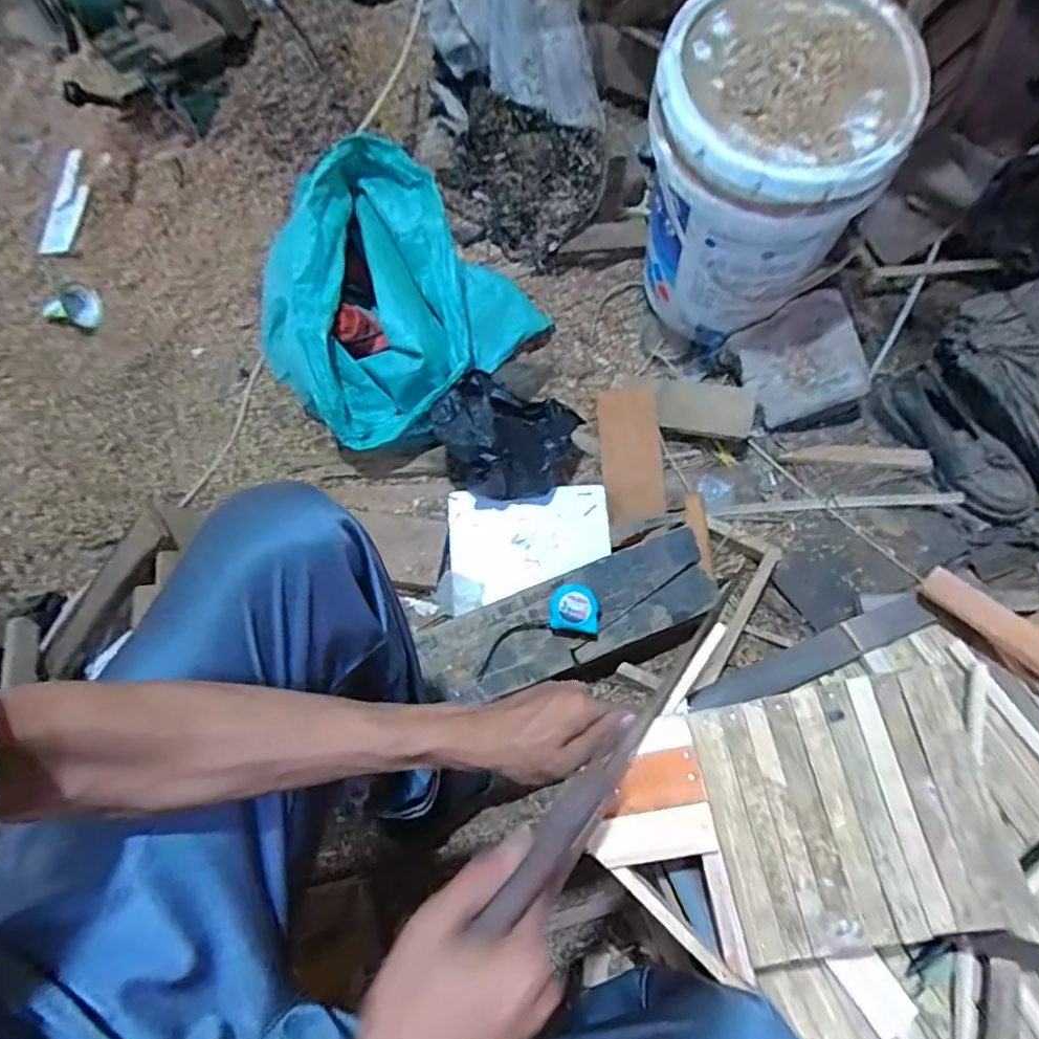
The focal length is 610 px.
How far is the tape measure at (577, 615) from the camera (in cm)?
75.1
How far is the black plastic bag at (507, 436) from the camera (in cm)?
86.0
